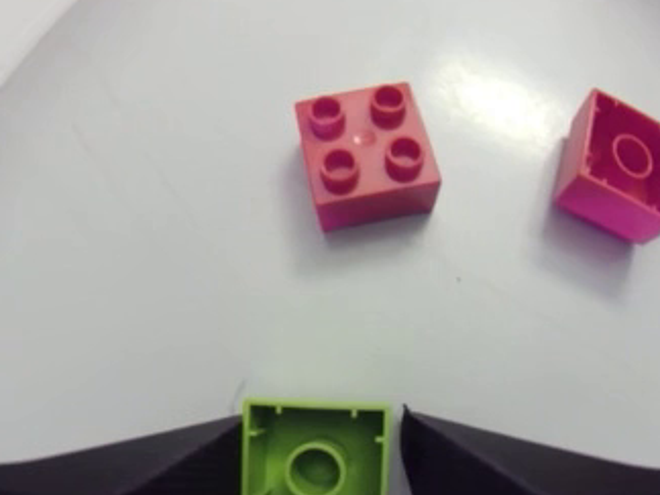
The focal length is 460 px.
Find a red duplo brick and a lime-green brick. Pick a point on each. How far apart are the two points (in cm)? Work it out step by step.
Red duplo brick: at (369, 155), depth ≈ 11.0 cm
Lime-green brick: at (314, 491), depth ≈ 9.7 cm
Gap in the image plane ≈ 8.0 cm
Depth gap = 11.0 − 9.7 = 1.3 cm
Straight-line distance = √(gap in the image plane² + depth gap²) = √(8.0² + 1.3²) = 8.1 cm
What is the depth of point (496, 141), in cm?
12.6
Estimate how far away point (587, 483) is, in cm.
4.9
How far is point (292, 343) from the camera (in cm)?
12.1
